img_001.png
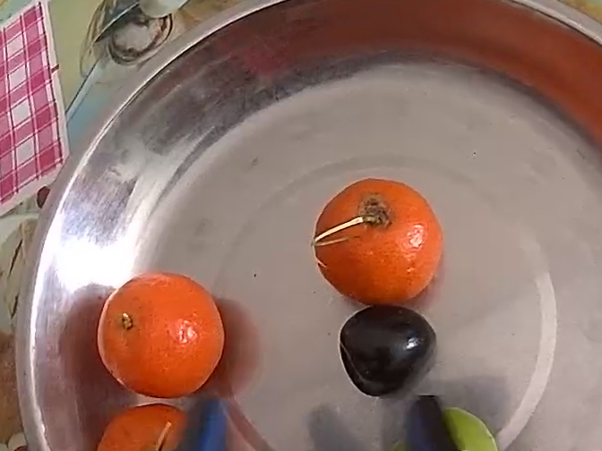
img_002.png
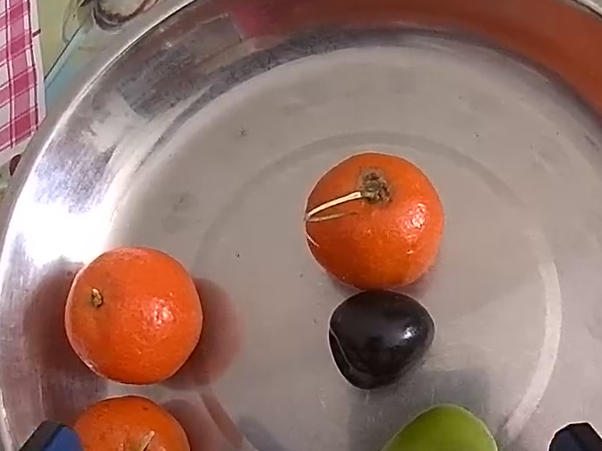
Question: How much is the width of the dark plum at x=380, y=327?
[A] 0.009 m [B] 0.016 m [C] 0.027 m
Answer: C

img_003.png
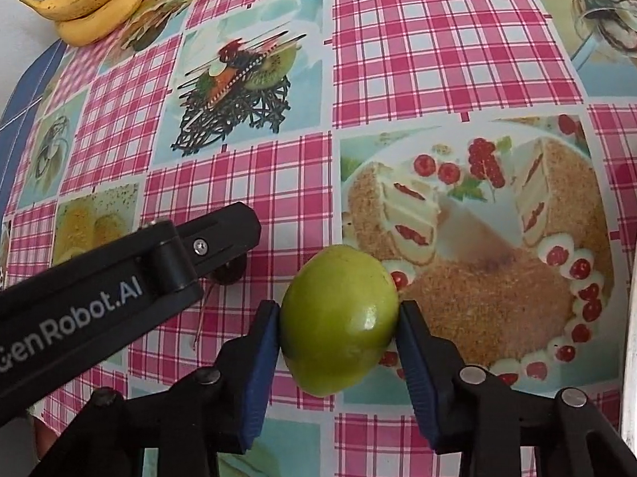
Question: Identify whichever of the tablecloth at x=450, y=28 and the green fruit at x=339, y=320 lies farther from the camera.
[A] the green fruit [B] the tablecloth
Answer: B

